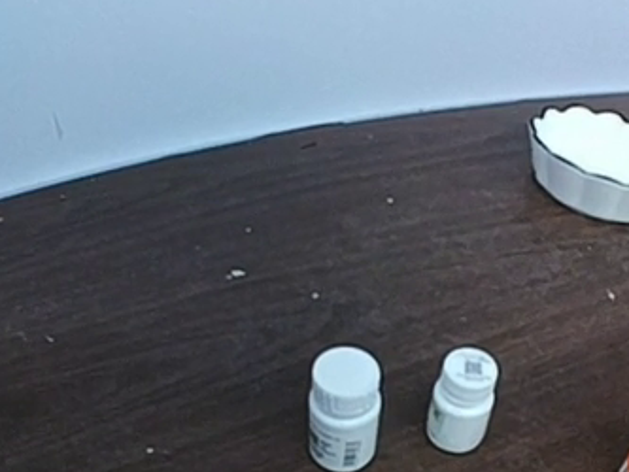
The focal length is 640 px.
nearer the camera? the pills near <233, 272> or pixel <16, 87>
pills near <233, 272>
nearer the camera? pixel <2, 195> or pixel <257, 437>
pixel <257, 437>
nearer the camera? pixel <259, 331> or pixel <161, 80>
pixel <259, 331>
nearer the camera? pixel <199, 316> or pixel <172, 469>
pixel <172, 469>
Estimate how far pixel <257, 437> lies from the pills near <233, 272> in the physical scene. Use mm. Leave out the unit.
132
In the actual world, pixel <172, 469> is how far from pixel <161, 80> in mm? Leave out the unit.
351
